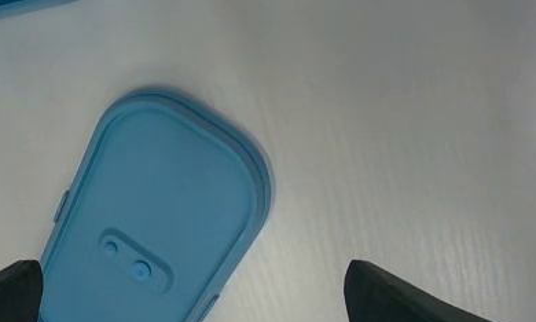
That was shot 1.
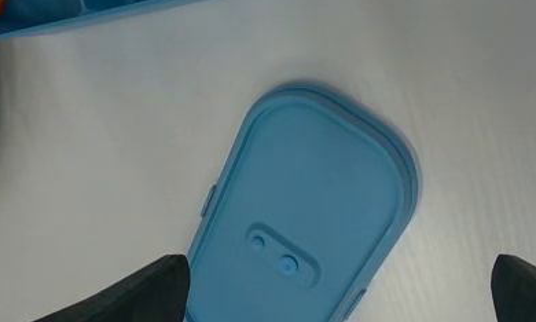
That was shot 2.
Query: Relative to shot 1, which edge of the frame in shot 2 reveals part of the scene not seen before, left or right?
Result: Left
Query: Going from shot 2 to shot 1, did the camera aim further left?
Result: No
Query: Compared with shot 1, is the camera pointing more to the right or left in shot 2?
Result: Left
